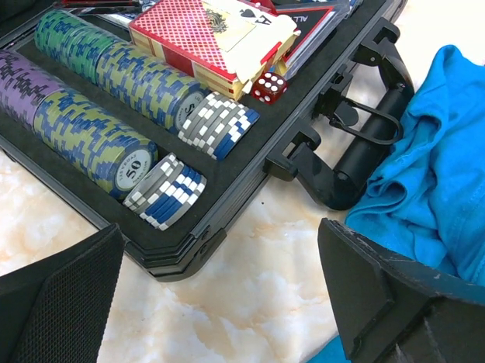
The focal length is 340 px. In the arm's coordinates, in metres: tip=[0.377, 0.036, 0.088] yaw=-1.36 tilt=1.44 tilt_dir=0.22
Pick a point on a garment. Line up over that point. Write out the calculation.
Garment: at (450, 209)
Going straight down, the gripper lands at: (228, 278)
Gap right in the picture ≈ 0.130 m
Gap up in the picture ≈ 0.029 m
Picture right, in the arm's axes = (cos(yaw), sin(yaw)) = (cos(-1.36), sin(-1.36)) = (0.209, -0.978)
Picture up, in the arm's axes = (-sin(yaw), cos(yaw)) = (0.978, 0.209)
Move = gap right · picture right + gap up · picture up = 0.130 · (0.209, -0.978) + 0.029 · (0.978, 0.209) = (0.056, -0.121) m
Goal = tip + move = (0.377, 0.036) + (0.056, -0.121) = (0.433, -0.085) m
Distance to move = √(0.056² + (-0.121)²) = 0.133 m
Lined up before moving (within 0.02 m)? 0.133 ≥ 0.02, so no
